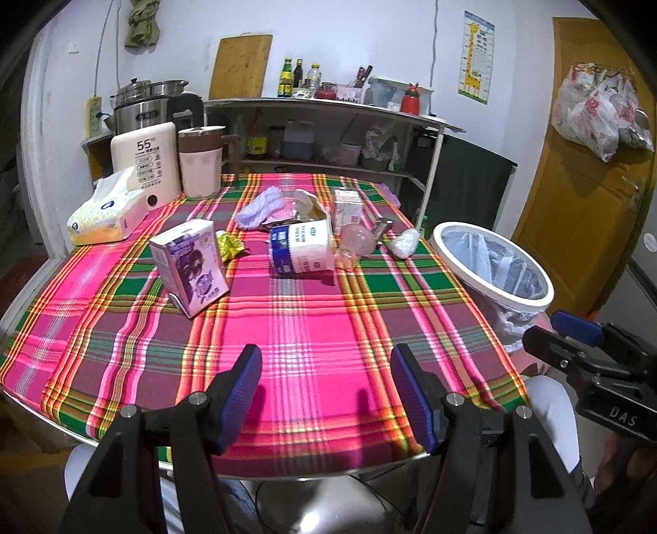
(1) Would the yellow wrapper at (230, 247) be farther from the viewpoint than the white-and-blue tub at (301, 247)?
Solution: Yes
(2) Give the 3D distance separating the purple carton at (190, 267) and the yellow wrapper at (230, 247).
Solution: 8.8cm
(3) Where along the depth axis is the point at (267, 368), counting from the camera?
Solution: 17.4cm
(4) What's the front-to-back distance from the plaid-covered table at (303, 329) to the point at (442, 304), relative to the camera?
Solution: 4.3cm
